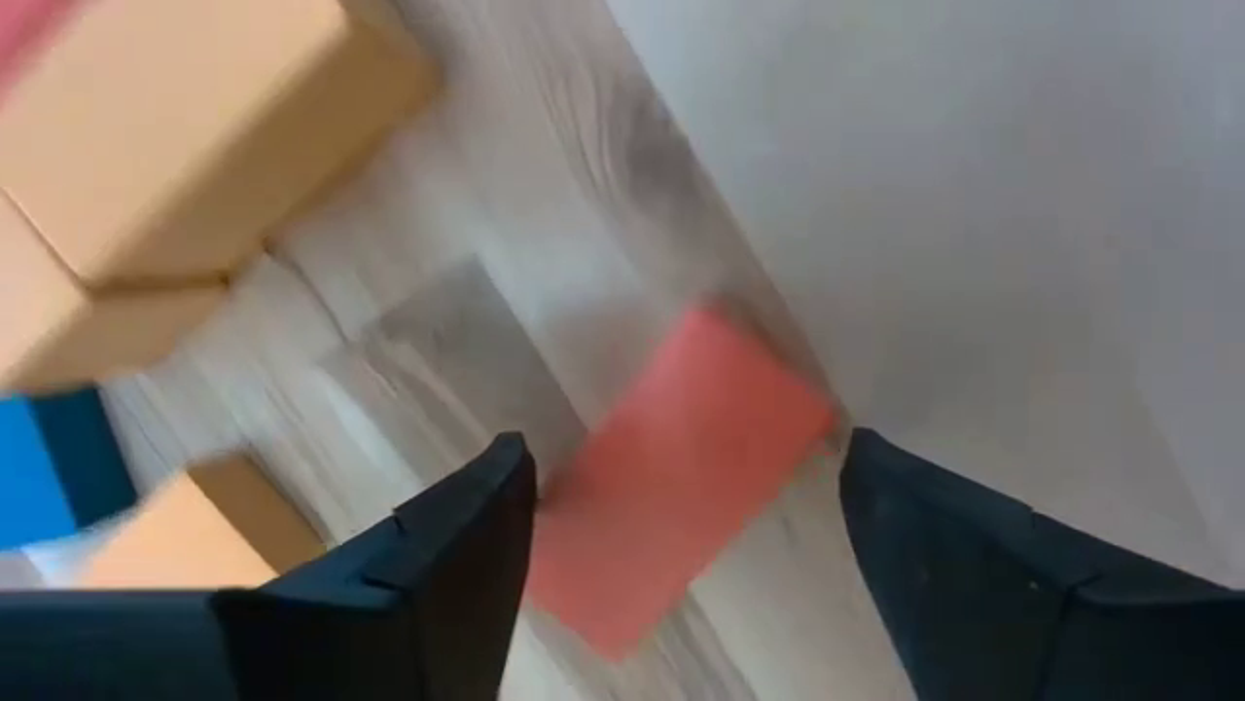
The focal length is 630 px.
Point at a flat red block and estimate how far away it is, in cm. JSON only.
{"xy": [670, 478], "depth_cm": 10.8}
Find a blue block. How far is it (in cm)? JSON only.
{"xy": [47, 478], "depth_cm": 12.3}
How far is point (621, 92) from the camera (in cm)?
10.7
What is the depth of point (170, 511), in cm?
11.5
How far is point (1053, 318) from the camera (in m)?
0.10
